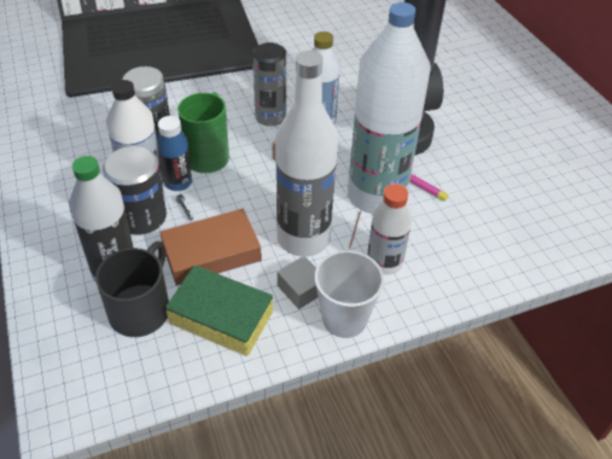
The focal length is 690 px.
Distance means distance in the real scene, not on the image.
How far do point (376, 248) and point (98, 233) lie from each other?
13.84 inches

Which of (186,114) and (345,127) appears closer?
(186,114)

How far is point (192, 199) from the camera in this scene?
101.6cm

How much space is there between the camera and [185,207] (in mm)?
993

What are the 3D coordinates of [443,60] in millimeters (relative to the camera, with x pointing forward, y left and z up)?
(1258, -252, 308)

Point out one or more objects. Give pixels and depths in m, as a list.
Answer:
- cup [348,286]: 0.884 m
- bottle [390,230]: 0.866 m

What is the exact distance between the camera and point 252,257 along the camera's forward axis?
93.2 cm

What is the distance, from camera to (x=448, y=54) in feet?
4.168

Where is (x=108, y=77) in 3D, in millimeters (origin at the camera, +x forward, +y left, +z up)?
(1187, 350, 267)

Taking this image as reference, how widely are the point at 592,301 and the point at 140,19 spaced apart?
40.97 inches

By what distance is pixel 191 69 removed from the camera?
1.208m

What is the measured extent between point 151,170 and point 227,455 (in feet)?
2.582

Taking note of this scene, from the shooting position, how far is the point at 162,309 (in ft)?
2.805

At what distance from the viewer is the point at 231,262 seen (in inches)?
36.26

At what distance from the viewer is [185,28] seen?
1292mm

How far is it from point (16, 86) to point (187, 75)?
1.004 feet
